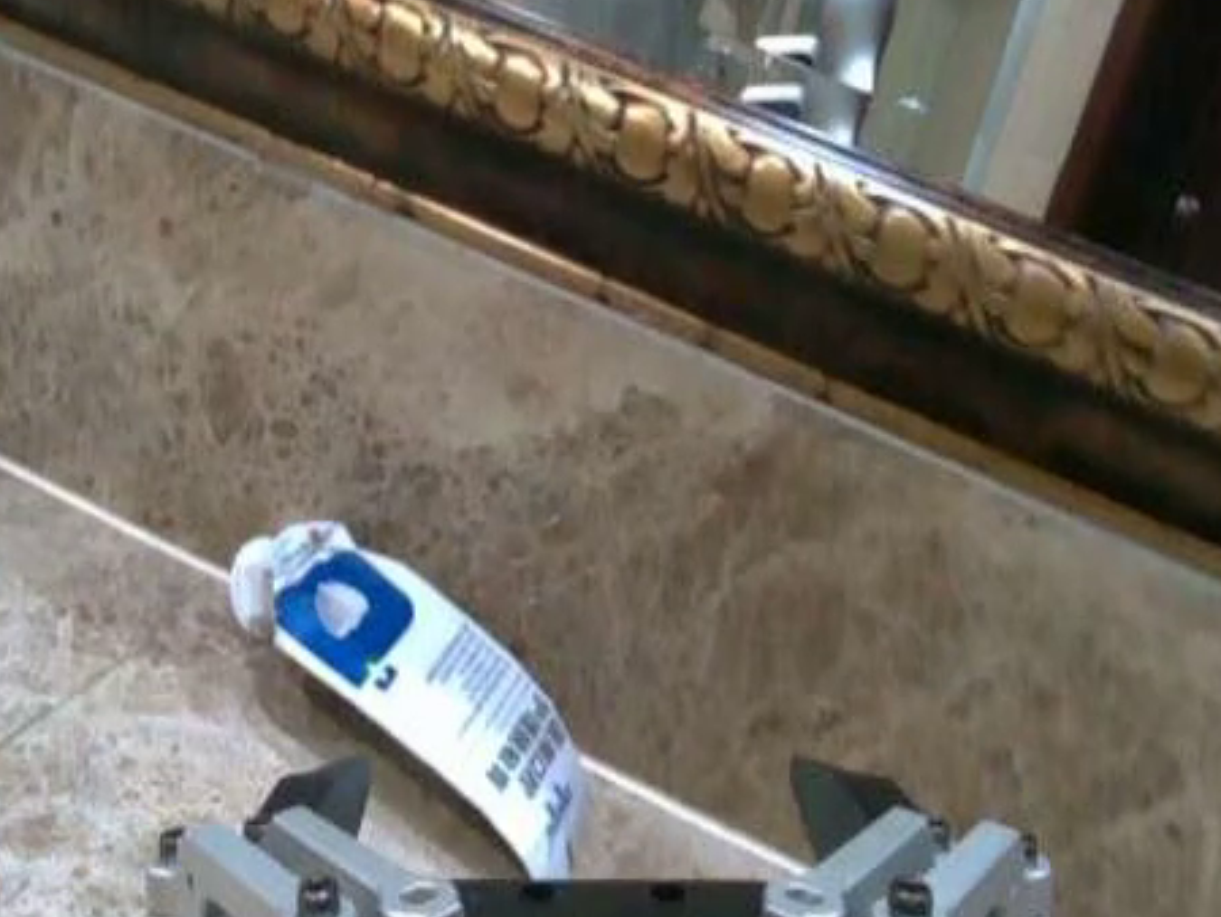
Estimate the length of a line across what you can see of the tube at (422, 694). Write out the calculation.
True span ≈ 4.8 cm
Endpoints: (387, 735), (482, 627)
Span in pixels = √((482 − 387)² + (735 − 627)²) = 144 px
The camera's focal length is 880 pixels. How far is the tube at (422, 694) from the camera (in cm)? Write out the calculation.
Distance from the camera = focal length × true span ÷ span in pixels = 880 × 4.8 ÷ 144 = 29.3 cm
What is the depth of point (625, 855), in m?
0.299
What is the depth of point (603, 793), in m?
0.318
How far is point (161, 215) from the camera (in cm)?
32.0
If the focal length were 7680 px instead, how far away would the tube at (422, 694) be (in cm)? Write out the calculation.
Distance from the camera = focal length × true span ÷ span in pixels = 7680 × 4.8 ÷ 144 = 256.0 cm
